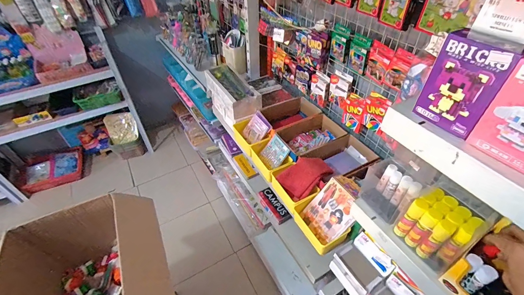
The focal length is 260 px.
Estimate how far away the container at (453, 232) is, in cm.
45.6
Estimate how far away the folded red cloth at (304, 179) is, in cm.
87.9
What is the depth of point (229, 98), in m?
1.155
